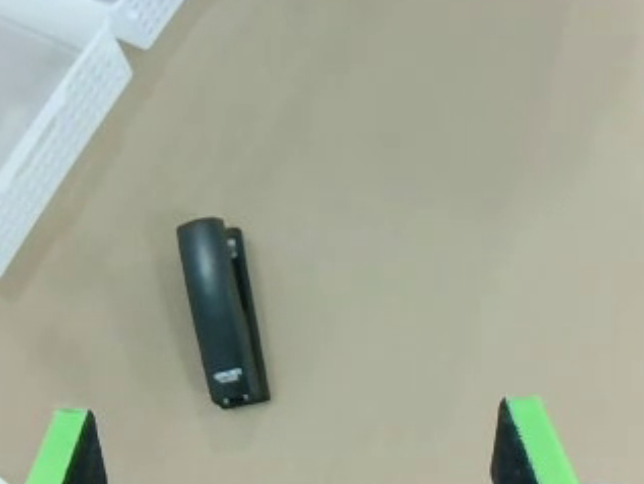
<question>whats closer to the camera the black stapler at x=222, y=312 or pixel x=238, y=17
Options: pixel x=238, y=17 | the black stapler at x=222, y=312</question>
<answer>the black stapler at x=222, y=312</answer>
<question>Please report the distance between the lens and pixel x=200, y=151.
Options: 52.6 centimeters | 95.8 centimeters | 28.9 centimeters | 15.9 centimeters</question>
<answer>52.6 centimeters</answer>
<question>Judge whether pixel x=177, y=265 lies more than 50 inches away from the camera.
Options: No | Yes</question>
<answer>No</answer>
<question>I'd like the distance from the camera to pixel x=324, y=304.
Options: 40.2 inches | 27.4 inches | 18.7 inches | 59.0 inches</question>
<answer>18.7 inches</answer>
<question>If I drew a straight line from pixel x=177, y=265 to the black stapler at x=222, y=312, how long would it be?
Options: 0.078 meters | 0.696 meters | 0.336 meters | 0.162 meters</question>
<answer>0.078 meters</answer>
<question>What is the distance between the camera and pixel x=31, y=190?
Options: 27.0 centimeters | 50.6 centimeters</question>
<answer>50.6 centimeters</answer>
